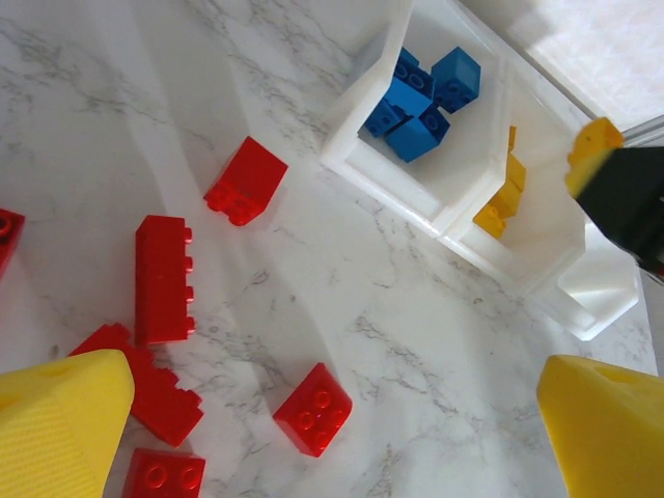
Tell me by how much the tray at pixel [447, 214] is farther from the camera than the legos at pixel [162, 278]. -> About 11.9cm.
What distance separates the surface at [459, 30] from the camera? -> About 34.7cm.
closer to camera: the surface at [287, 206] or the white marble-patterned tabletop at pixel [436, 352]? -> The surface at [287, 206].
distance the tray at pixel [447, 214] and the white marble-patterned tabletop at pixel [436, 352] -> About 11.5cm.
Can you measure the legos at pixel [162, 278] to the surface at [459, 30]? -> About 31.6cm.
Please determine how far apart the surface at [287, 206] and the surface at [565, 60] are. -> About 57.8cm.
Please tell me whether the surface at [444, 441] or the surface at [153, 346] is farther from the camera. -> The surface at [444, 441].
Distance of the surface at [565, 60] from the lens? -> About 62.2cm.
